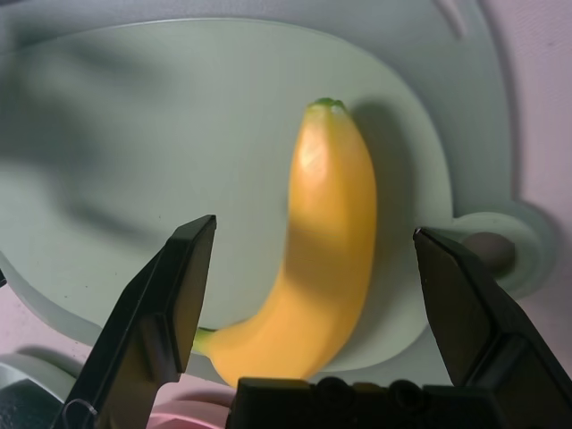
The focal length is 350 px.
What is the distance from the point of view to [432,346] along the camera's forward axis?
0.502ft

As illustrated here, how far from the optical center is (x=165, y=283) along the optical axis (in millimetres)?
86

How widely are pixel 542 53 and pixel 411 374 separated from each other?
0.136 m

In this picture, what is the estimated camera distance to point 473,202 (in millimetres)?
123

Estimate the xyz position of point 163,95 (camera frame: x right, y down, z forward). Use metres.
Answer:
(-0.054, -0.054, 0.156)

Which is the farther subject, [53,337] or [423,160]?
[53,337]

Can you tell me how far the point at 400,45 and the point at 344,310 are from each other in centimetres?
9.4

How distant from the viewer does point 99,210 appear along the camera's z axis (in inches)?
8.06

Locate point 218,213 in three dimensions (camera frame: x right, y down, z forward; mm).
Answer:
(-32, -2, 171)

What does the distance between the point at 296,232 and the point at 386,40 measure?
0.070 m

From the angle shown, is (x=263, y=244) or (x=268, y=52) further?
(x=263, y=244)

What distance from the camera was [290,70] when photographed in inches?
5.11

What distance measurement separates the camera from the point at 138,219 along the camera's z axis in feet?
0.640

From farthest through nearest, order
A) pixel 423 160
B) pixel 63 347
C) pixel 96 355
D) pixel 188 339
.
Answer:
pixel 63 347 > pixel 423 160 > pixel 188 339 > pixel 96 355

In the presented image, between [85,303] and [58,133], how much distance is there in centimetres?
12.5

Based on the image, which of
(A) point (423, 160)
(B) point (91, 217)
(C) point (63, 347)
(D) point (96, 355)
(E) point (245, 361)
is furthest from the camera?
(C) point (63, 347)

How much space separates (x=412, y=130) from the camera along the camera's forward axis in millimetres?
121

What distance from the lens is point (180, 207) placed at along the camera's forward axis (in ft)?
0.589

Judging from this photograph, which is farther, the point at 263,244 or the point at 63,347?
the point at 63,347

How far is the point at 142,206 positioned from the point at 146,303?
12.1 centimetres

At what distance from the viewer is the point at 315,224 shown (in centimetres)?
12.1

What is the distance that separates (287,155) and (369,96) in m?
0.040

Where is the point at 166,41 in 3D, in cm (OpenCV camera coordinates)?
(-4.8, -7.2, 14.4)
